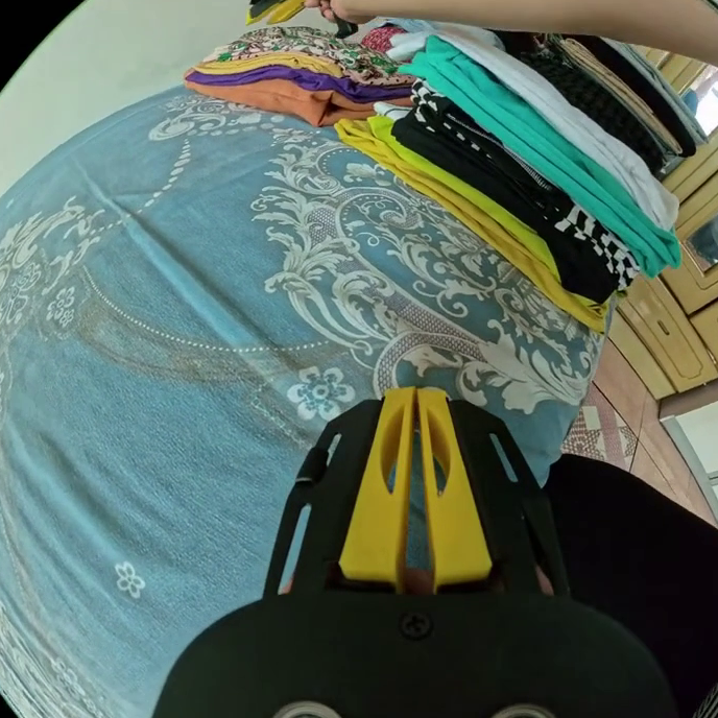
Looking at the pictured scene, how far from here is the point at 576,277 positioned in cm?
26.5

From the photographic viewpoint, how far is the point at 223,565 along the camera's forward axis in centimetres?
14.8

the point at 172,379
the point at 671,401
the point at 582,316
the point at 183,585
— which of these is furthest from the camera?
the point at 671,401

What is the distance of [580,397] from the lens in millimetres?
250

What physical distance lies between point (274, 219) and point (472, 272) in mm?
211

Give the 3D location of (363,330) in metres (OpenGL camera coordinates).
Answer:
(0.003, 0.023, -0.234)

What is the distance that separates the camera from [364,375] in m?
0.222

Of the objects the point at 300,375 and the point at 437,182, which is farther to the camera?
the point at 437,182

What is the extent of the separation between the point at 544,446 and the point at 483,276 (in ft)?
0.605

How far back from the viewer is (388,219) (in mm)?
311

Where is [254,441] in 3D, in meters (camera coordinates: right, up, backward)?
(-0.073, -0.054, -0.190)

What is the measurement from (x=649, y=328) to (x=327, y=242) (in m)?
1.540

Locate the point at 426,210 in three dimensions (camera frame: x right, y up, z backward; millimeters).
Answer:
(74, 182, -329)

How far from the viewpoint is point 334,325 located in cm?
23.7

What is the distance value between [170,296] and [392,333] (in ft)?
0.646

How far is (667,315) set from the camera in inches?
33.27

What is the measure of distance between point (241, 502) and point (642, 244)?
0.404m

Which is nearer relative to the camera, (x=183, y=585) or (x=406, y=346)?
(x=183, y=585)

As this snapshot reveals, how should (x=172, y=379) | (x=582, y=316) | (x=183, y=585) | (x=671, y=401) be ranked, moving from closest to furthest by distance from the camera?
(x=183, y=585) < (x=172, y=379) < (x=582, y=316) < (x=671, y=401)

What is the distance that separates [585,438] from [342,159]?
1.191 meters

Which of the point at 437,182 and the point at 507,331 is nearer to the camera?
the point at 507,331

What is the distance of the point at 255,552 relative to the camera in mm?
156

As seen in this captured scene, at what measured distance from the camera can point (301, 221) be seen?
0.290 m
